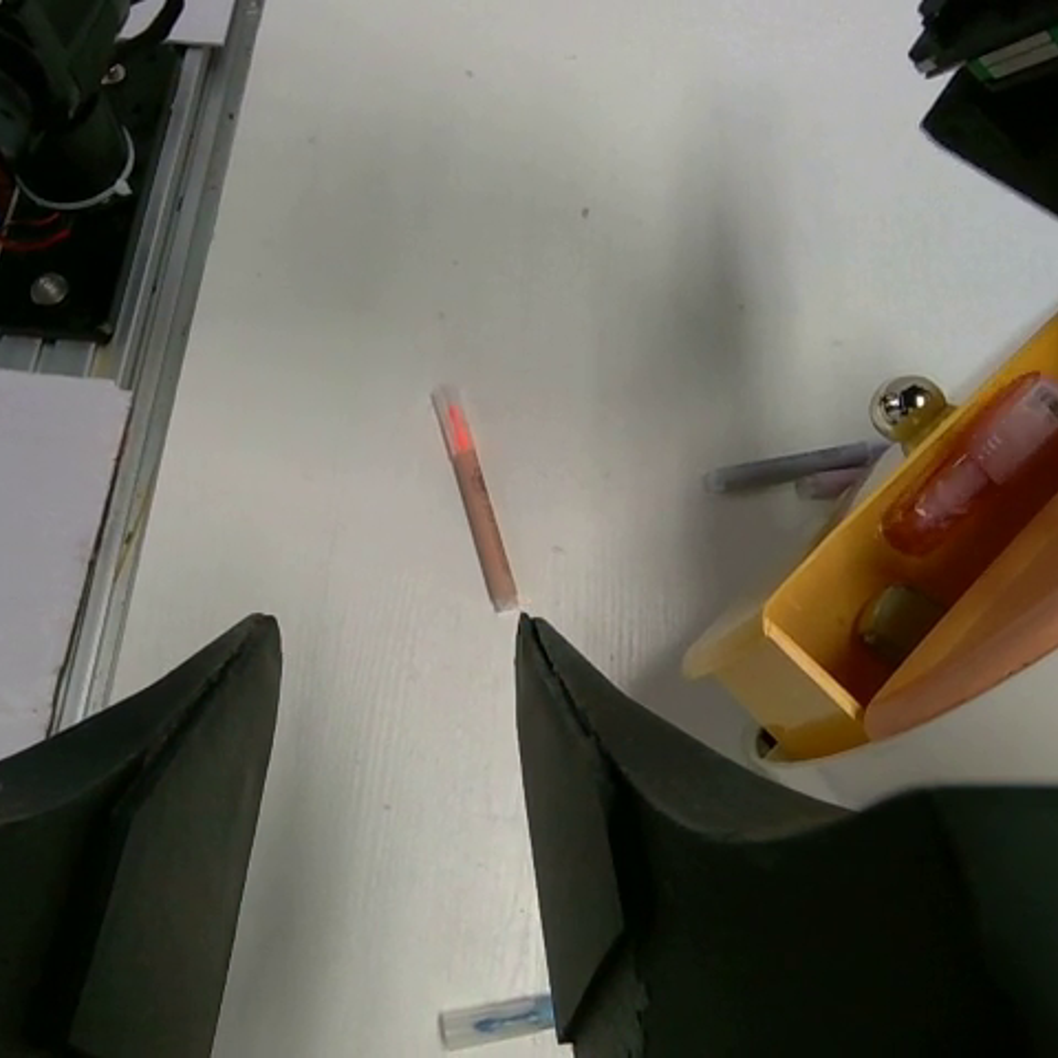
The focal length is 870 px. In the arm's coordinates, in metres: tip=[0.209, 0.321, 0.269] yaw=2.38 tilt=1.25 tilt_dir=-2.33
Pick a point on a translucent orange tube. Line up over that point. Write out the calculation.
Translucent orange tube: at (973, 474)
Going straight down, the gripper lands at: (413, 780)
Gap right in the picture ≈ 0.195 m
Gap up in the picture ≈ 0.092 m
Picture right, in the arm's axes = (cos(yaw), sin(yaw)) = (cos(2.38), sin(2.38)) = (-0.724, 0.690)
Picture up, in the arm's axes = (-sin(yaw), cos(yaw)) = (-0.690, -0.724)
Move = gap right · picture right + gap up · picture up = 0.195 · (-0.724, 0.690) + 0.092 · (-0.690, -0.724) = (-0.205, 0.068) m
Target = tip + move = (0.209, 0.321) + (-0.205, 0.068) = (0.004, 0.389) m
Length of the move = √((-0.205)² + 0.068²) = 0.216 m
Lined up already (within 0.02 m)? 0.216 ≥ 0.02, so no
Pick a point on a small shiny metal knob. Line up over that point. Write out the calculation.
Small shiny metal knob: at (909, 408)
Going straight down, the gripper lands at: (413, 780)
Gap right in the picture ≈ 0.165 m
Gap up in the picture ≈ 0.106 m
Picture right, in the arm's axes = (cos(yaw), sin(yaw)) = (cos(2.38), sin(2.38)) = (-0.724, 0.690)
Picture up, in the arm's axes = (-sin(yaw), cos(yaw)) = (-0.690, -0.724)
Move = gap right · picture right + gap up · picture up = 0.165 · (-0.724, 0.690) + 0.106 · (-0.690, -0.724) = (-0.193, 0.037) m
Target = tip + move = (0.209, 0.321) + (-0.193, 0.037) = (0.016, 0.358) m
Length of the move = √((-0.193)² + 0.037²) = 0.197 m
Lined up already (within 0.02 m)? 0.197 ≥ 0.02, so no
